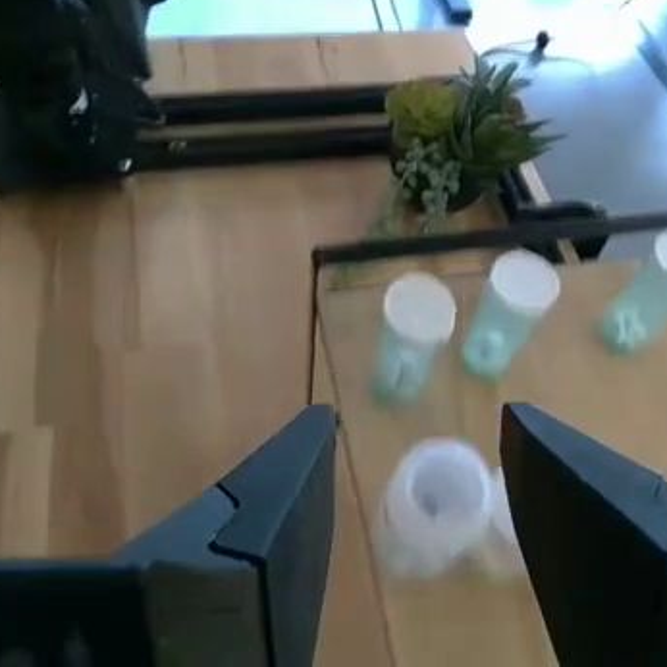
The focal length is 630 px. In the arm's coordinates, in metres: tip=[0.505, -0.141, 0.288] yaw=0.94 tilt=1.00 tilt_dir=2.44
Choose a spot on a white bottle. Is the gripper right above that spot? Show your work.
White bottle: at (438, 498)
Going straight down, the gripper lands: below the picture
Error right in the picture ≈ 0.018 m
Error up in the picture ≈ 0.017 m
Picture right, in the arm's axes = (cos(yaw), sin(yaw)) = (cos(0.94), sin(0.94)) = (0.590, 0.808)
Picture up, in the arm's axes = (-sin(yaw), cos(yaw)) = (-0.808, 0.590)
Move = error right × picture right + error up × picture up = 0.018 × (0.590, 0.808) + 0.017 × (-0.808, 0.590) = (-0.003, 0.025) m
New position = tip + move = (0.505, -0.141) + (-0.003, 0.025) = (0.502, -0.116) m
Length of the move = √((-0.003)² + 0.025²) = 0.025 m
Lined up (within 0.02 m)? 0.025 ≥ 0.02, so no
